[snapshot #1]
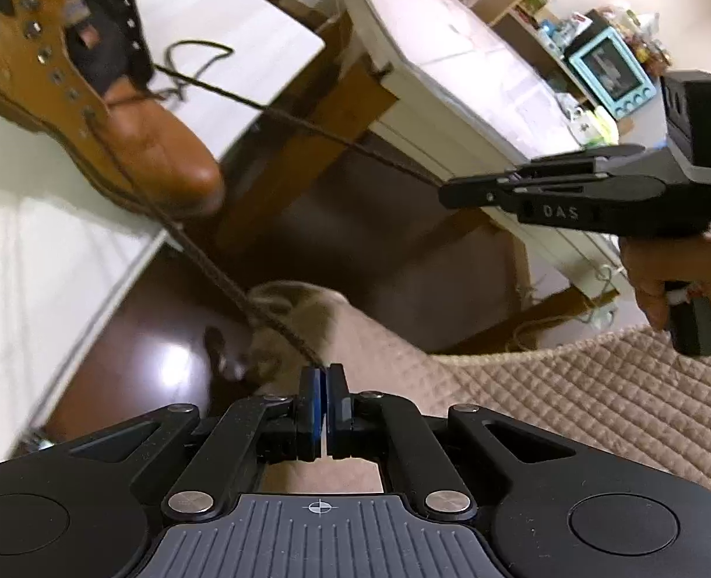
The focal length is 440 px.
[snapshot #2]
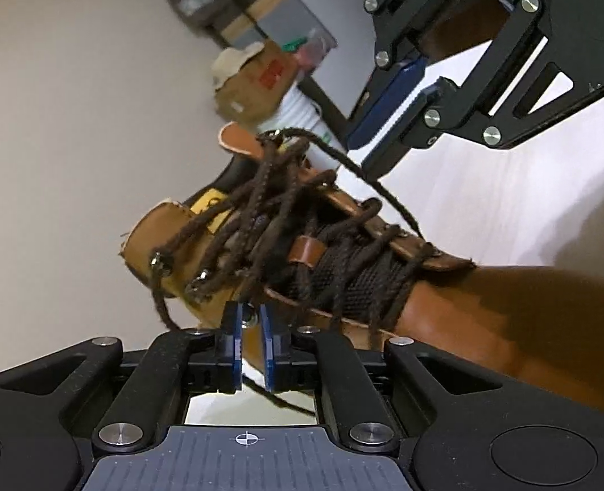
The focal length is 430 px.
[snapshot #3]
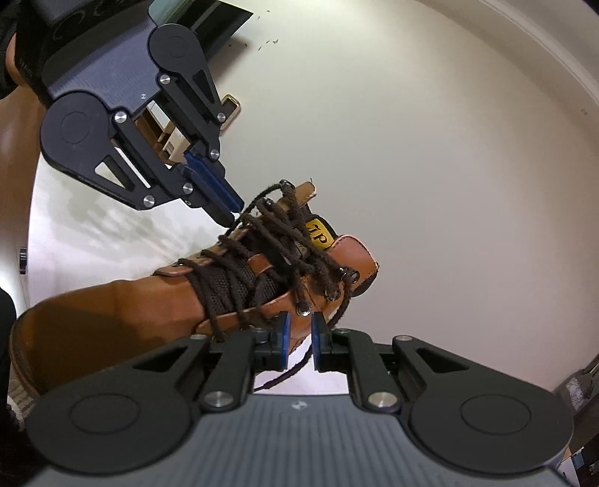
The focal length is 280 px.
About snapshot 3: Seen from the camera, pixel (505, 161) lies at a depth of 1.21 meters.
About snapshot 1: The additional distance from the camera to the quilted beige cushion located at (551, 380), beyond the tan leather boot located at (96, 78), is 0.49 meters.
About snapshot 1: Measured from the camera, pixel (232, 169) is 1.29 meters away.
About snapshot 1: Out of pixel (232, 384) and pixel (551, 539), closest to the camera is pixel (551, 539).
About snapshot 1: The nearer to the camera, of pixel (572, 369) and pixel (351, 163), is pixel (572, 369).
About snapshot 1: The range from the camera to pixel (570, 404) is 0.71 meters.
